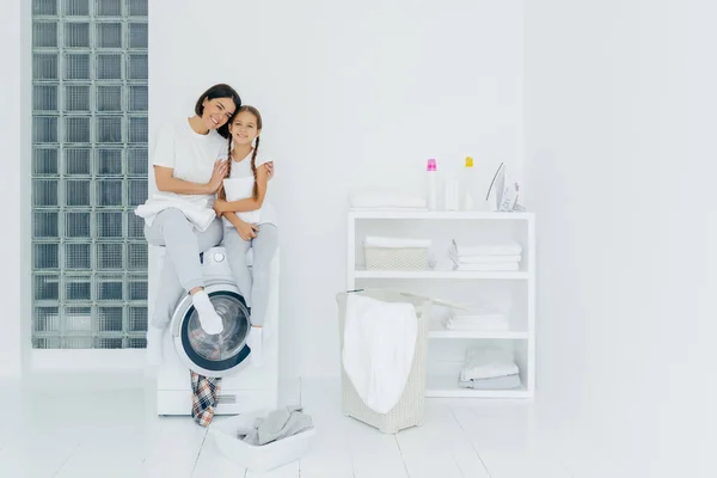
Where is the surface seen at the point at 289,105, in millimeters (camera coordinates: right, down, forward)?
(-326, -631, 3465)

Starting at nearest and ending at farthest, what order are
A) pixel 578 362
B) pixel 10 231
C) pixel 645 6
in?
pixel 645 6
pixel 578 362
pixel 10 231

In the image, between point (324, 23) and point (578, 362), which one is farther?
point (324, 23)

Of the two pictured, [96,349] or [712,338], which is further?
[96,349]

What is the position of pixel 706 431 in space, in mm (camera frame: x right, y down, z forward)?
(844, 468, 1772)

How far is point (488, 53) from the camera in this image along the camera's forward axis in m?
3.50

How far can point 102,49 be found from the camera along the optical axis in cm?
354

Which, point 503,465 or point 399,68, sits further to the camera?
point 399,68

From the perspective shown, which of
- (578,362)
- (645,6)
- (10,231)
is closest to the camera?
(645,6)

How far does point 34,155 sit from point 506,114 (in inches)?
90.2

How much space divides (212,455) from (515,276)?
4.95 ft

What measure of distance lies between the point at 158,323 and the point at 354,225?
3.21 ft

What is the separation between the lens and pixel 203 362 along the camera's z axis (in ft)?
8.90

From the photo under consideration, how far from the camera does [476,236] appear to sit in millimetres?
3527

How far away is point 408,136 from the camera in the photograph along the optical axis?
3496 mm

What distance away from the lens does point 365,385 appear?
2.61 m

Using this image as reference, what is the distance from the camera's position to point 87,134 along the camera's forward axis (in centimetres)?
356

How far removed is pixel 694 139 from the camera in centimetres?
186

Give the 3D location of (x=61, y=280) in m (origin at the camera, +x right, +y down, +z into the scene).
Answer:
(-1.45, 0.20, 3.58)

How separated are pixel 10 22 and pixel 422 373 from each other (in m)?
2.50

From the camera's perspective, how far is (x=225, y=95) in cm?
285

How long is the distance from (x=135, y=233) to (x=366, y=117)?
1.26 m

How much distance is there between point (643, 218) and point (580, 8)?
100cm
